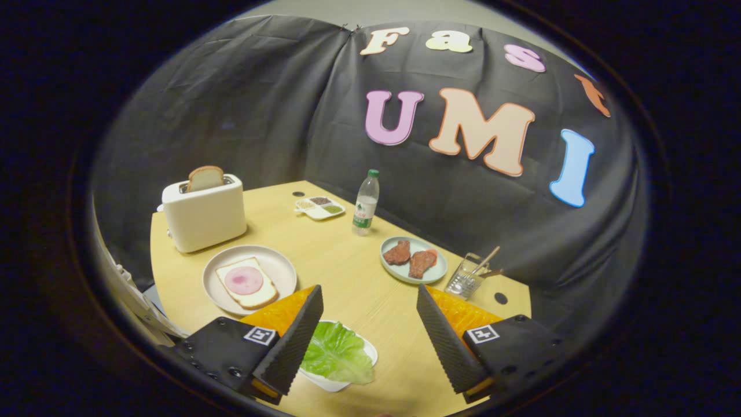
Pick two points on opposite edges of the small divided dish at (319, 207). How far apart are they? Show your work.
Physical size ≈ 18.6 cm
Edge pixels: (296, 208), (344, 208)
Size in the image = 344 - 296 = 48 px
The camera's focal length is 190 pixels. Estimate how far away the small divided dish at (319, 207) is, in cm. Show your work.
Depth = focal length · physical size / size in the image = 190 · 18.6 / 48 = 73.6 cm
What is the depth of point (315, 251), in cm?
49.2
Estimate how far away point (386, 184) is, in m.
0.836
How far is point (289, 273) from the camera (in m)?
0.365
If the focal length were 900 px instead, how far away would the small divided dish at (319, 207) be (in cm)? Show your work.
Depth = focal length · physical size / size in the image = 900 · 18.6 / 48 = 348.8 cm
